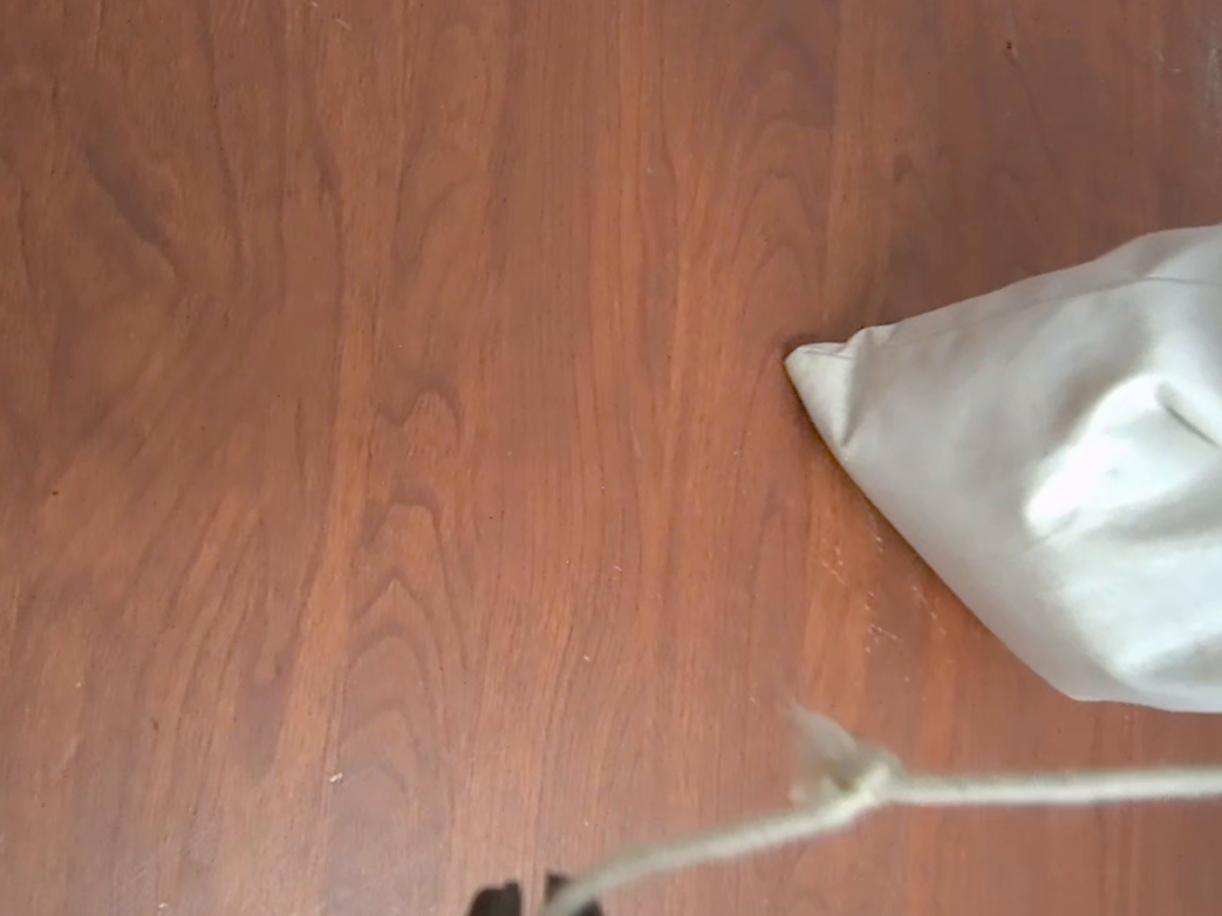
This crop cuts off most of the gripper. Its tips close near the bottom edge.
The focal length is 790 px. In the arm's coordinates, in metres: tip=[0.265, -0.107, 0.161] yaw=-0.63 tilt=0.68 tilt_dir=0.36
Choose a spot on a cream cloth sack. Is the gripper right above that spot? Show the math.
Cream cloth sack: at (1146, 438)
Spot straight below the gripper: (336, 694)
Gap right in the picture ≈ 0.194 m
Gap up in the picture ≈ 0.066 m
Picture right, in the arm's axes = (cos(yaw), sin(yaw)) = (cos(-0.63), sin(-0.63)) = (0.808, -0.589)
Picture up, in the arm's axes = (-sin(yaw), cos(yaw)) = (0.589, 0.808)
Move = gap right × picture right + gap up × picture up = 0.194 × (0.808, -0.589) + 0.066 × (0.589, 0.808) = (0.196, -0.061) m
Target = tip + move = (0.265, -0.107) + (0.196, -0.061) = (0.461, -0.168) m
Distance to move = √(0.196² + (-0.061)²) = 0.205 m
Lined up (within 0.02 m)? 0.205 ≥ 0.02, so no
